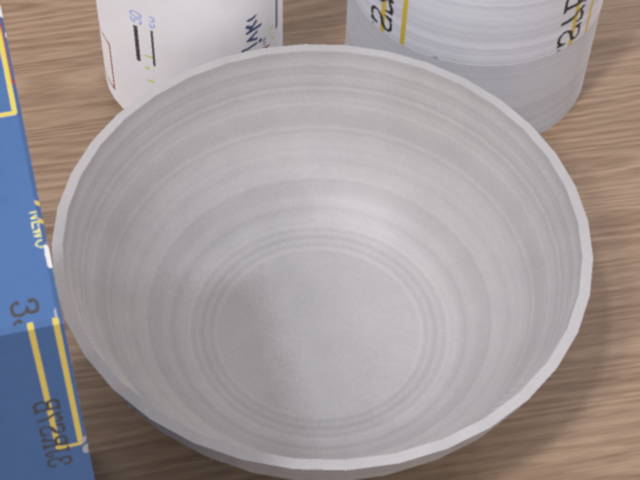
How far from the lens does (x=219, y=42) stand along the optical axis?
46.1 centimetres

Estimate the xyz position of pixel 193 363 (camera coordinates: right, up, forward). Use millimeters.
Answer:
(-38, -37, 433)

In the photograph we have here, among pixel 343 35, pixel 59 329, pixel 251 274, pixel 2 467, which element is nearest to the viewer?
pixel 59 329

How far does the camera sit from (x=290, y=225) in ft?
1.53

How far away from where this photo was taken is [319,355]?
0.44m

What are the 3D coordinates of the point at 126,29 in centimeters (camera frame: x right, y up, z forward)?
(-6.2, 6.8, 46.2)

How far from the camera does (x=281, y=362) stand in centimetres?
43.6

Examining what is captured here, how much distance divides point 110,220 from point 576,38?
0.17 meters

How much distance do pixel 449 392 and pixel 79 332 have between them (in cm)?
11.2

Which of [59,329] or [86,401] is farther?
[86,401]

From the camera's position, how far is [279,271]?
1.500 feet

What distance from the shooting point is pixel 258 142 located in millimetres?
462

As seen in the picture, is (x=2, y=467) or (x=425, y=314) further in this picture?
(x=425, y=314)

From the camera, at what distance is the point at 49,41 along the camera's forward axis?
525 mm

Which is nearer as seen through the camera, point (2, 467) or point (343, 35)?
point (2, 467)

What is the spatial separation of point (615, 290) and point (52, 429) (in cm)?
24.9

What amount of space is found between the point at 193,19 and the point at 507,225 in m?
0.12

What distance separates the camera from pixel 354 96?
45.9 centimetres

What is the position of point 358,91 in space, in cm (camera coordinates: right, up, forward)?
(1.2, 4.8, 45.8)

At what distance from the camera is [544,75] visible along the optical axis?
47.7 cm

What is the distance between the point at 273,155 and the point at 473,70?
0.234 feet

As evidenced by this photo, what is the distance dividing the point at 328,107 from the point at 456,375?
9.7 cm

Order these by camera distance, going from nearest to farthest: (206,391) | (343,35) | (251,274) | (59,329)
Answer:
1. (59,329)
2. (206,391)
3. (251,274)
4. (343,35)
